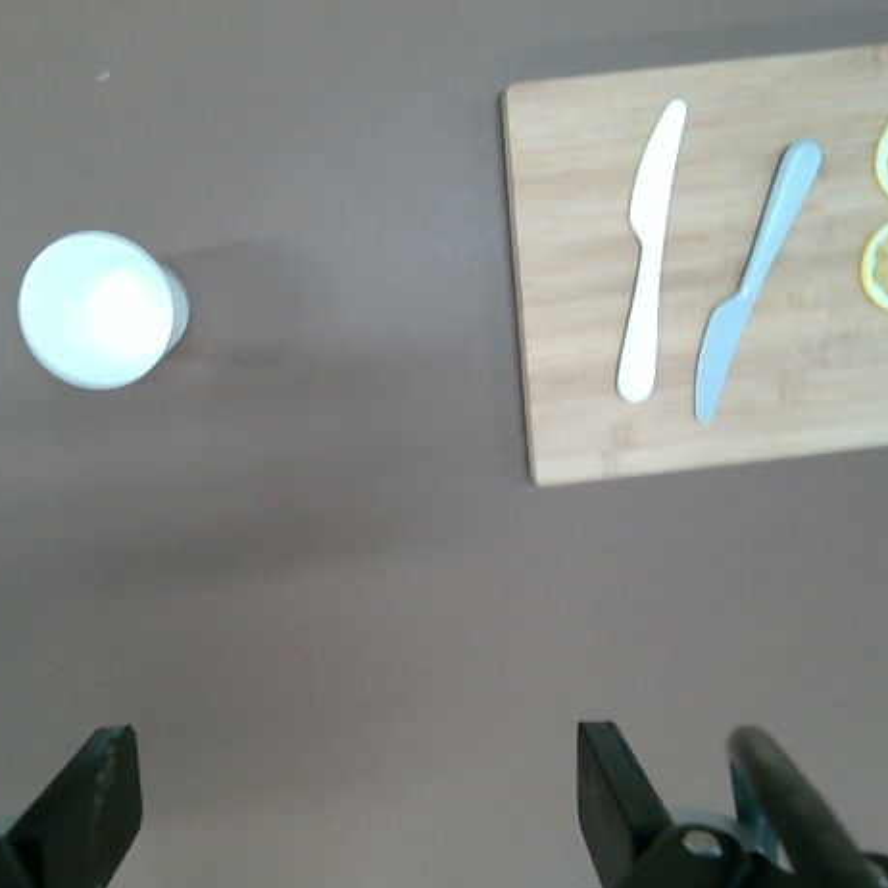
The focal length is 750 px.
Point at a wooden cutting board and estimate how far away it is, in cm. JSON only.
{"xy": [804, 414], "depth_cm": 47.4}
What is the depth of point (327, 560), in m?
0.49
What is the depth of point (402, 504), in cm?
48.6
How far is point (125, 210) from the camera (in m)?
0.44
